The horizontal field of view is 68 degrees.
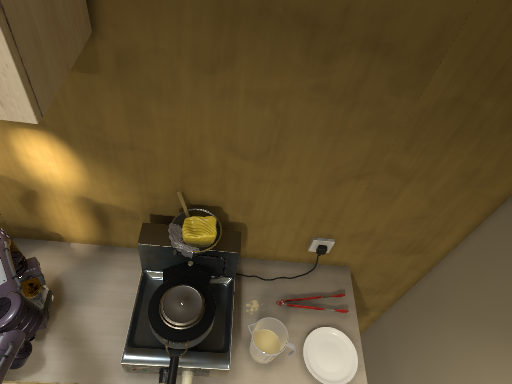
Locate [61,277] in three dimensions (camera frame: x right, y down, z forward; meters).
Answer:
(-0.715, 0.315, 1.392)

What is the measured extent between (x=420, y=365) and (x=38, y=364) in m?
1.468

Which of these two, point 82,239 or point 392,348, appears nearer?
point 82,239

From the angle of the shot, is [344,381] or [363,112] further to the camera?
[344,381]

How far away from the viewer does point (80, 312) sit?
132.5cm

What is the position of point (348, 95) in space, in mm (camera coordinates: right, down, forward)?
(227, -236, 927)

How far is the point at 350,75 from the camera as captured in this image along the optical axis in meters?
0.883

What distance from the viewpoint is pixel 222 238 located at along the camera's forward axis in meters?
1.256

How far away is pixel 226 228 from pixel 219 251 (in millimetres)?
176

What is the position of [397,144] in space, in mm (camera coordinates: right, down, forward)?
(393, -132, 1051)

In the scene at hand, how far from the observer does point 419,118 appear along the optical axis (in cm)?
97.9

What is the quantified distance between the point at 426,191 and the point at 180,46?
86.4 cm

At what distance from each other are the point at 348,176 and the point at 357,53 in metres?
0.415

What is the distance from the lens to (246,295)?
1.455m

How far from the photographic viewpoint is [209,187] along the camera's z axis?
3.967 feet

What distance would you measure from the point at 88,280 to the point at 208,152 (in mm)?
725

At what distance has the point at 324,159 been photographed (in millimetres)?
1102

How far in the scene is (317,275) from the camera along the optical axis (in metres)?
1.554

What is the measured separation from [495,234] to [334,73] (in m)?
0.844

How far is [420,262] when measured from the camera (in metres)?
1.564

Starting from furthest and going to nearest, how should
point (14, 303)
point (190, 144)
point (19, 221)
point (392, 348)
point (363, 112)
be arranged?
point (392, 348) > point (19, 221) > point (190, 144) > point (363, 112) > point (14, 303)

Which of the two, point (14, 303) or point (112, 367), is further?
point (112, 367)

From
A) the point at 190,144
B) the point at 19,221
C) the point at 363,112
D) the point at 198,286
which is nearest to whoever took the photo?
the point at 363,112
